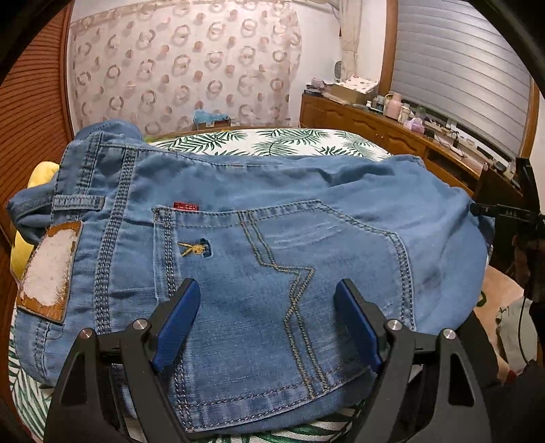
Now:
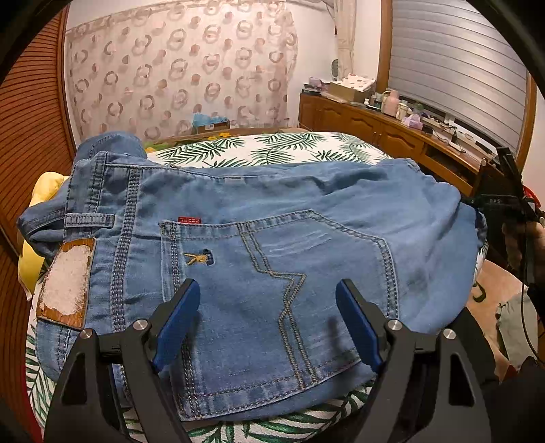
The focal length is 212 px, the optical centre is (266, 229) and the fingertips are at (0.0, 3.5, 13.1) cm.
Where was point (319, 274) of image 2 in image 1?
[329, 269]
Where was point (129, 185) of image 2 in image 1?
[123, 166]
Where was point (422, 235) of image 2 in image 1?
[435, 230]
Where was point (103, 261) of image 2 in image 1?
[89, 247]
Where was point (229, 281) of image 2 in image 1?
[229, 275]
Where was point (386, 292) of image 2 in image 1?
[401, 289]
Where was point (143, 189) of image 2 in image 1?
[138, 171]
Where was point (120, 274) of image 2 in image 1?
[106, 262]
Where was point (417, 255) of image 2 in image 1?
[431, 250]
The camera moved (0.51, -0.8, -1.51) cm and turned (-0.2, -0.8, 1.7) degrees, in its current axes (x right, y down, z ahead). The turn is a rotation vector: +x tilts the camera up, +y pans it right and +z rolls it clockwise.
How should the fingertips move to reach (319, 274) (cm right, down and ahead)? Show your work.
In image 1: (329, 269)
Lens distortion: small
With the camera's turn undone = (329, 269) rotated by (0.2, 0.8, -1.7) degrees = (333, 266)
Shift in x = 333 - 319 = 14 px
Pixels from centre = 333 - 266 = 67 px
Depth = (focal length * move right - pixels from centre * move ahead) / shift = (212 * 0.51 - 67 * (-1.51)) / 14 = (108.12 - (-101.17)) / 14 = 209.29 / 14 = 14.9 cm
Right of the camera ≈ 3.9 cm
Down from the camera ≈ 3.3 cm
Offset = (right, down, depth) - fingertips = (3.9, 3.3, 14.9) - (0.0, 3.5, 13.1) = (3.9, -0.2, 1.8) cm
Would the fingertips close on that exact spot? no
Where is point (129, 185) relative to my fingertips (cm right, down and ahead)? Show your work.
In image 1: (123, 166)
Lens distortion: too large to triangulate
Depth by eye ≈ 14.9 cm
Right of the camera ≈ -11.6 cm
Down from the camera ≈ -3.7 cm
Offset = (right, down, depth) - fingertips = (-11.6, -3.7, 14.9) - (0.0, 3.5, 13.1) = (-11.6, -7.2, 1.8) cm
Would the fingertips close on that exact spot? no
